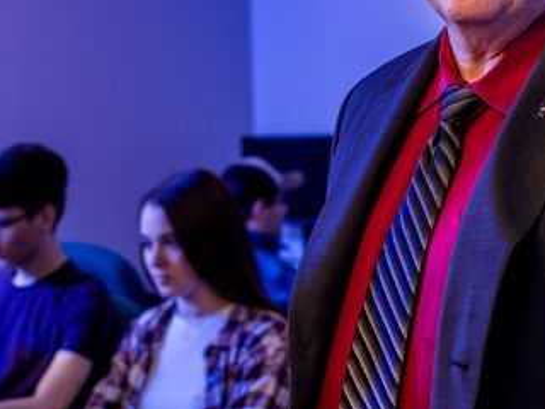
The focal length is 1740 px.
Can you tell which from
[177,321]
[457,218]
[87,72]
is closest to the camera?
[457,218]

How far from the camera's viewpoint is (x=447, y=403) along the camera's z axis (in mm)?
1547

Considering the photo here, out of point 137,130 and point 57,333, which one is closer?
point 57,333

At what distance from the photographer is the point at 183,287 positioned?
3712 mm

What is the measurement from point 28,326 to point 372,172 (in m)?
2.47

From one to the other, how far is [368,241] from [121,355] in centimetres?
218

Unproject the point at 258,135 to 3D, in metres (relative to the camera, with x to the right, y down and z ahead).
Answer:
(-0.06, -0.31, 7.70)

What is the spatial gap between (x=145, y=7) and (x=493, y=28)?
20.3 ft

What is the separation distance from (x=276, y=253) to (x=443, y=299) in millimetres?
4687

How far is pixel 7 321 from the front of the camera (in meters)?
4.19

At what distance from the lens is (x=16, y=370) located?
13.5 feet

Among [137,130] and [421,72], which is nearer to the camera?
[421,72]

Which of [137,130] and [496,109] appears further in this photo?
[137,130]

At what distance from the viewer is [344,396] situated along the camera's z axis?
1710 mm

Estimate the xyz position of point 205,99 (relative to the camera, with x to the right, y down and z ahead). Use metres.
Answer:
(-0.31, -0.48, 7.98)

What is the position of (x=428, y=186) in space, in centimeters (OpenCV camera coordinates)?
(15, -2, 169)

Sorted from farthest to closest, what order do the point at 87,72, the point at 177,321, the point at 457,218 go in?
the point at 87,72
the point at 177,321
the point at 457,218

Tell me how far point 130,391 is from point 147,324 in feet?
0.50

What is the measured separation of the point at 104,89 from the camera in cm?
761

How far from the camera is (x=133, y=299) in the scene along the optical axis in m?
4.65

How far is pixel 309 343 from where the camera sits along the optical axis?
176 cm

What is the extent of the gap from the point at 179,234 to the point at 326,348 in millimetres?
1952

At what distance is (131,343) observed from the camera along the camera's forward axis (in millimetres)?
3871
